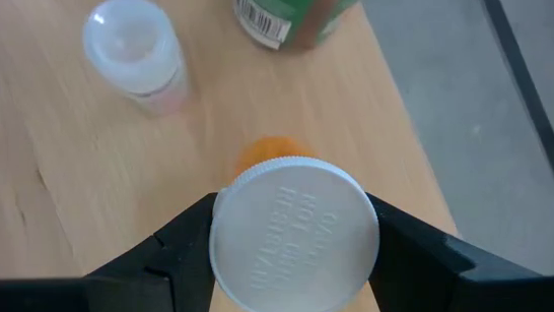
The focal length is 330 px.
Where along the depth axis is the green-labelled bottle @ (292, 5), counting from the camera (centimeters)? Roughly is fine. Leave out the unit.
13
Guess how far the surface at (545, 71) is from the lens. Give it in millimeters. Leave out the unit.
1329
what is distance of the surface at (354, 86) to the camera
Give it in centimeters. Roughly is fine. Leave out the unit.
19
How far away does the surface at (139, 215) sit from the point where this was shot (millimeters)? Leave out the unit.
165
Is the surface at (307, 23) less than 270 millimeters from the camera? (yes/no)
Yes
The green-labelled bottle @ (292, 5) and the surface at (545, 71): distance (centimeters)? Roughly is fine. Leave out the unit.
163
